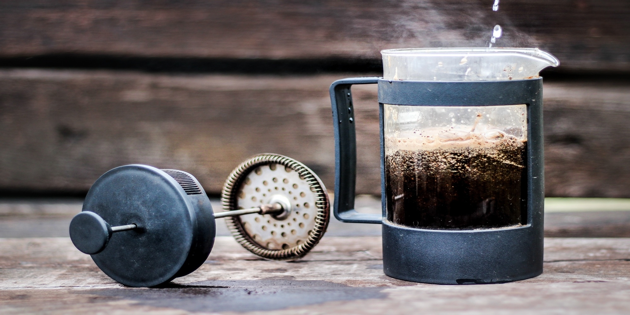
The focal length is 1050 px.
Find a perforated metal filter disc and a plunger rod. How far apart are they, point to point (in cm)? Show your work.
Perforated metal filter disc: at (271, 188), depth ≈ 70.3 cm
Plunger rod: at (252, 210), depth ≈ 68.0 cm
Difference in the image plane ≈ 1.8 cm
Depth difference = 70.3 - 68.0 = 2.3 cm
Distance = √(difference in the image plane² + depth difference²) = √(1.8² + 2.3²) = 2.9 cm
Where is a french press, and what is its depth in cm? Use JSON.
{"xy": [453, 163], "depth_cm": 60.6}
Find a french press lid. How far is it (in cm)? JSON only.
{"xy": [154, 223], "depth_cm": 59.9}
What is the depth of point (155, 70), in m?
0.862
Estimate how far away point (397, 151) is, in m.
0.628
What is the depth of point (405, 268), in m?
0.625
